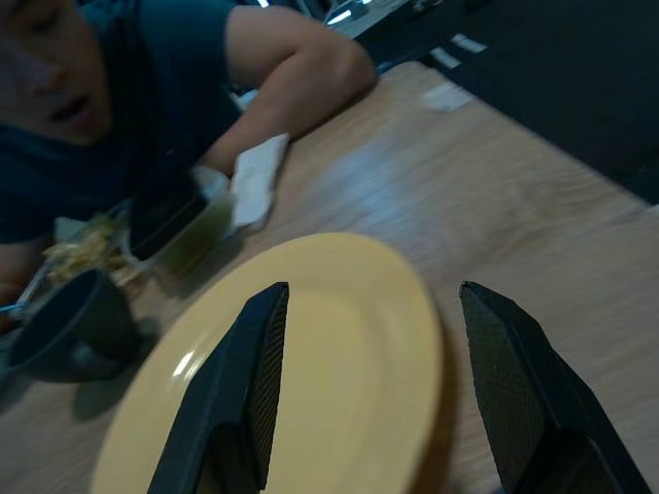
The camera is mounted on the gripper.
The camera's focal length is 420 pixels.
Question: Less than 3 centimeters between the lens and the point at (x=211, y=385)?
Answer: No.

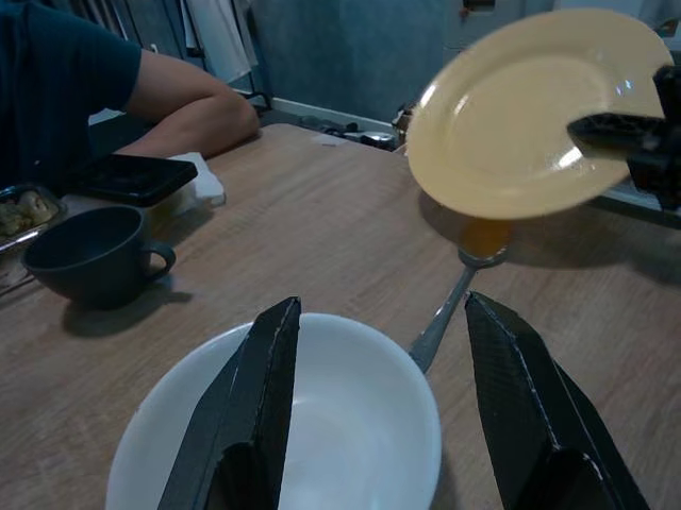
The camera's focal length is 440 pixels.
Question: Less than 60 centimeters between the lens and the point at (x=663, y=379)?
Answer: Yes.

